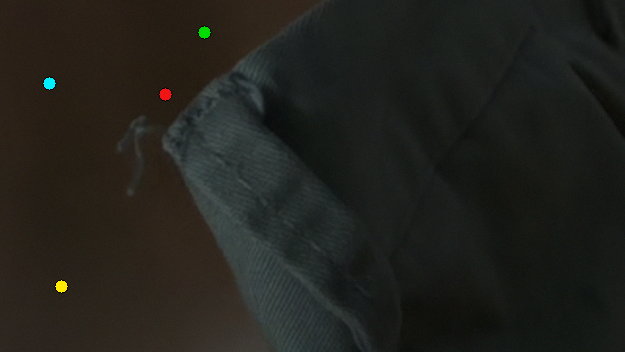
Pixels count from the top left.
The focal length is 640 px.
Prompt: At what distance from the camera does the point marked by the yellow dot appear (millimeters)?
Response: 449 mm

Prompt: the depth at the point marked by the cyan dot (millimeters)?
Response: 482 mm

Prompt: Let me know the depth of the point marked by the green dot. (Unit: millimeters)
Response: 443 mm

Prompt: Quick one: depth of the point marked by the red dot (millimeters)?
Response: 445 mm

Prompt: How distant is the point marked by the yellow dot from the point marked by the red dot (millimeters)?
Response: 152 mm

